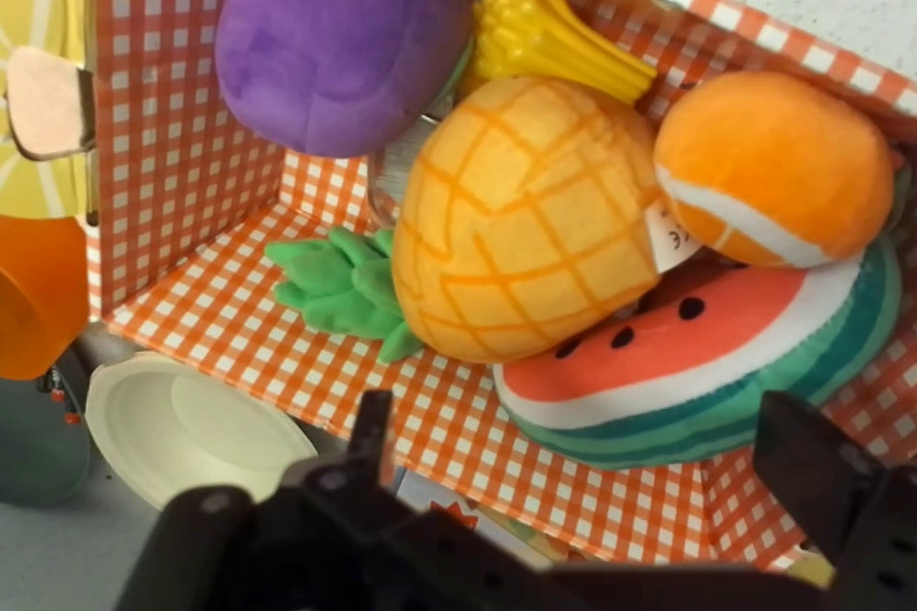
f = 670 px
Operator: What would you say the width of the plush at pixel [520, 243] is, in cm? Round it.
Robot: Roughly 7 cm.
Operator: To pick up the toy at pixel [772, 153], how wide is it across, in cm? Round it.
Robot: Roughly 5 cm.
Operator: Need to know the nearer one: the toy at pixel [772, 153] or the watermelon slice.
Robot: The toy.
Operator: Give an estimate of the distance between the watermelon slice at pixel [642, 395] and the toy at pixel [772, 153]. (in cm) Round it.
Robot: Roughly 8 cm.
